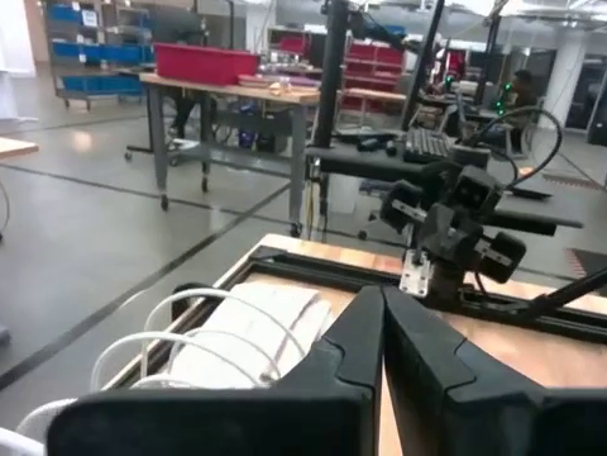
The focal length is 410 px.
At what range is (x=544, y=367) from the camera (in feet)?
1.91

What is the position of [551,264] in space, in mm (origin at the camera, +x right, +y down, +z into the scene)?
(1910, 277, 2954)

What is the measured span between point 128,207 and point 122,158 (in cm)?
132.4

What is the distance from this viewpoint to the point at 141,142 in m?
4.97

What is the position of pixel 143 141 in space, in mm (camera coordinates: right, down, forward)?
(-1873, -1024, 5053)

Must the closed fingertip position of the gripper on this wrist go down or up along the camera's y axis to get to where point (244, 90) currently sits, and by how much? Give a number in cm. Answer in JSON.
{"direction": "up", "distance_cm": 88.4}

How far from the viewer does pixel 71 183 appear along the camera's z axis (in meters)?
3.65

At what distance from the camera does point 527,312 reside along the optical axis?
663 mm

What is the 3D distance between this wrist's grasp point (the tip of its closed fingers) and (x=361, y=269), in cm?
70.3

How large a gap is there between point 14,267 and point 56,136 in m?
3.09

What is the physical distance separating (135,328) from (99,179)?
2.25 metres

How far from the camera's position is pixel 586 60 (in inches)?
178.10

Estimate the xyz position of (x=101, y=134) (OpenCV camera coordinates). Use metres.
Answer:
(-2.407, -1.118, 5.182)

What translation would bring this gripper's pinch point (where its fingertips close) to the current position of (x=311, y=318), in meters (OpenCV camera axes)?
(-0.007, 0.118, 0.520)

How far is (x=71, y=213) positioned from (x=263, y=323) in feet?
9.74

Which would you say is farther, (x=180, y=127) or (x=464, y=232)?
(x=180, y=127)

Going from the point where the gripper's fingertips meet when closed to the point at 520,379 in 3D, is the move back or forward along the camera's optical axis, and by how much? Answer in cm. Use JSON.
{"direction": "back", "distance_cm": 5.1}

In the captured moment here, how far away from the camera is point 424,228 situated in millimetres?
541

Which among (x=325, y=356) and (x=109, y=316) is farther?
(x=109, y=316)

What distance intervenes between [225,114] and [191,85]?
0.71m

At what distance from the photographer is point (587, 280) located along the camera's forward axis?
61.1cm

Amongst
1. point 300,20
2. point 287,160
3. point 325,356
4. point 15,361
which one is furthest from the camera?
point 300,20

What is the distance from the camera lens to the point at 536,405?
0.04 metres

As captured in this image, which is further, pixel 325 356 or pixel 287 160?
pixel 287 160

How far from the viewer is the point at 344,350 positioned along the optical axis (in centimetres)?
6.8

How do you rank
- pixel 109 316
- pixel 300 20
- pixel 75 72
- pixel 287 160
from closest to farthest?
pixel 109 316, pixel 287 160, pixel 300 20, pixel 75 72

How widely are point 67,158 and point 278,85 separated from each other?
259.9 cm
